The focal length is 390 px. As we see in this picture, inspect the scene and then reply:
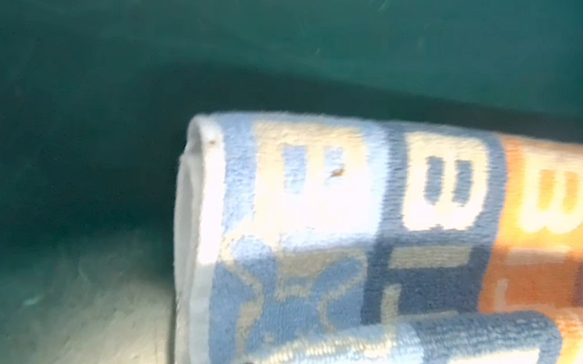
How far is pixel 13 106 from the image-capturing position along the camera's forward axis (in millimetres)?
105

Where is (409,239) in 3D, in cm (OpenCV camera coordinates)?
(3.9, 1.8, 14.4)

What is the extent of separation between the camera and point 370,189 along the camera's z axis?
131 mm

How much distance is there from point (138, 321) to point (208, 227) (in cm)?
5.3

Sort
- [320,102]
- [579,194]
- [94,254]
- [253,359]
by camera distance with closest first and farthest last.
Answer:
[253,359] → [94,254] → [320,102] → [579,194]

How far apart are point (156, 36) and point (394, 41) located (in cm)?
9.6

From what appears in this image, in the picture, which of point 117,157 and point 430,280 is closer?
point 117,157

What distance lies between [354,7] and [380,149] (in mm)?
58

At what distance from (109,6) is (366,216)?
104 mm

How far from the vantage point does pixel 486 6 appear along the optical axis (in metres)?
0.182

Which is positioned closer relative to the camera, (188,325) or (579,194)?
(188,325)

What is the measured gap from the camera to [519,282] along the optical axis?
0.584 ft

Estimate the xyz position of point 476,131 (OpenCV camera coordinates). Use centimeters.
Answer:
(6.9, -1.9, 16.2)

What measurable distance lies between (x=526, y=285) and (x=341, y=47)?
0.389 ft

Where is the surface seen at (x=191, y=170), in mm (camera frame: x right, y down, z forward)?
(-30, -3, 113)

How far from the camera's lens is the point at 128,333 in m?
0.135

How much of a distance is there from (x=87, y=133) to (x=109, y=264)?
42 millimetres

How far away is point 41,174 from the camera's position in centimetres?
11.2

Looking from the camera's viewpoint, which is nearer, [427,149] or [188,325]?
[188,325]

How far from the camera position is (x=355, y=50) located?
15.5 cm

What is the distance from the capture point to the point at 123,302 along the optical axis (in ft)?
0.433

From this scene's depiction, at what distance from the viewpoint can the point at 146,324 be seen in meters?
0.137

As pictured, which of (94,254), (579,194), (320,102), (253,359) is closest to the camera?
(253,359)
